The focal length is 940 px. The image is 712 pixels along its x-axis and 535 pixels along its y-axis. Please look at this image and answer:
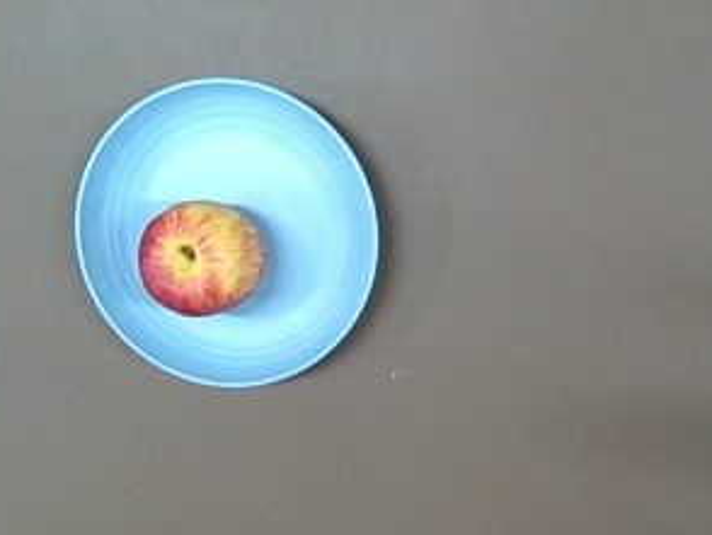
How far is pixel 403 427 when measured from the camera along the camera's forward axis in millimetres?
641

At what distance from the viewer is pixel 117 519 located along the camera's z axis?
689mm

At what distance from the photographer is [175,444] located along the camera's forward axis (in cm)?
67.4

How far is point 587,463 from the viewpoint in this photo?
620mm

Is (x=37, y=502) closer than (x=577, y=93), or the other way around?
(x=577, y=93)

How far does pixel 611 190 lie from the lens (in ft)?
1.949

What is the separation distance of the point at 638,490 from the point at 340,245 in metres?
0.260

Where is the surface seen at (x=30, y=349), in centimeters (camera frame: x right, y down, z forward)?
(-22.4, 5.8, 68.4)

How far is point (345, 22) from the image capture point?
24.14 inches

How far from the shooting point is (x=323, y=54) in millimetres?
618

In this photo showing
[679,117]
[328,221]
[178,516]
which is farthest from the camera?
[178,516]

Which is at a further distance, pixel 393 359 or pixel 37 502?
pixel 37 502

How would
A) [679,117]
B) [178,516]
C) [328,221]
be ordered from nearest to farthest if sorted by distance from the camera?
[679,117], [328,221], [178,516]

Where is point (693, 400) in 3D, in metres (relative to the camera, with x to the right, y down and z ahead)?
(0.225, 0.089, 0.601)

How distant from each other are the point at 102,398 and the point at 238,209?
169 mm

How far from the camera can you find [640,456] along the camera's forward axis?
0.612 meters

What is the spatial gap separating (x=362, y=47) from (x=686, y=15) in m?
0.206

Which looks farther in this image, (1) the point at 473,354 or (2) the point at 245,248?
(1) the point at 473,354

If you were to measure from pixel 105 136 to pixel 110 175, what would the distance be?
0.085 feet

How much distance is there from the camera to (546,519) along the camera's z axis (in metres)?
0.630

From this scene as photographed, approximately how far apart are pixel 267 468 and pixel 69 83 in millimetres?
290

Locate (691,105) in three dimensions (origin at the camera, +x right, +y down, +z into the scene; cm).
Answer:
(21.2, -10.3, 57.8)

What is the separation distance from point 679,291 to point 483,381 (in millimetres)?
143
